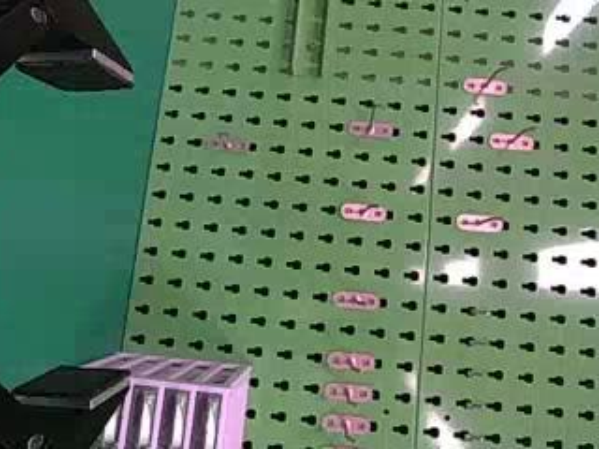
**Is the point at (58, 337) less than 300 mm away from where the picture was taken?
(A) No (B) Yes**
A

**Find the depth of the point at (204, 182).
(A) 1223 mm (B) 723 mm (C) 3501 mm (D) 2069 mm**
B

**What depth would a depth sensor at the camera report for the point at (165, 152)?
(A) 1476 mm (B) 366 mm (C) 735 mm (D) 182 mm**
C

**How far is the point at (596, 25) from me, looking through this camera?
(A) 715 mm (B) 280 mm (C) 448 mm**
A

